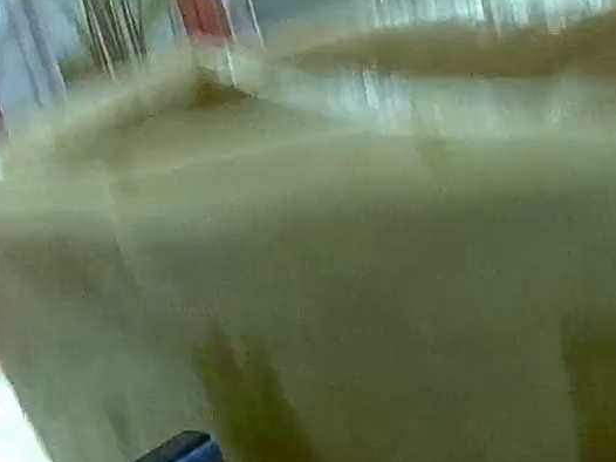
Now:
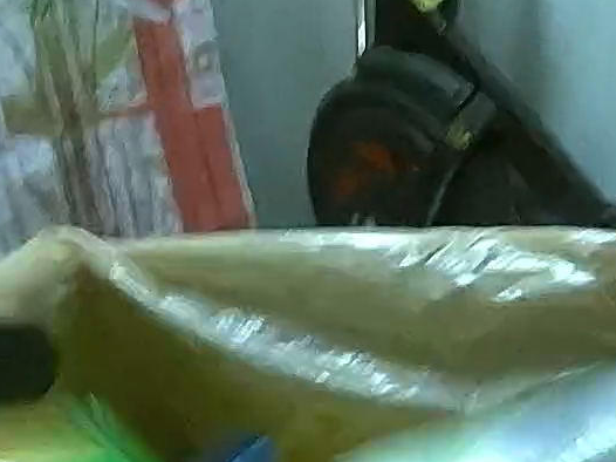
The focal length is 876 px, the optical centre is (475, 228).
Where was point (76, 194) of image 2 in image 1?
hidden
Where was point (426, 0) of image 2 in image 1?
out of view
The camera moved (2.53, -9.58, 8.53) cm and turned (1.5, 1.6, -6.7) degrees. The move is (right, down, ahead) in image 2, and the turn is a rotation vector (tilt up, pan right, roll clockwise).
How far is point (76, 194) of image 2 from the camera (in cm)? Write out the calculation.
Same point in image 1: hidden, so can't triangulate
Estimated depth ≈ 97.2 cm
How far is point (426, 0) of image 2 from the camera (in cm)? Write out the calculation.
Same point in image 1: out of view, so can't triangulate
Estimated depth ≈ 112.8 cm
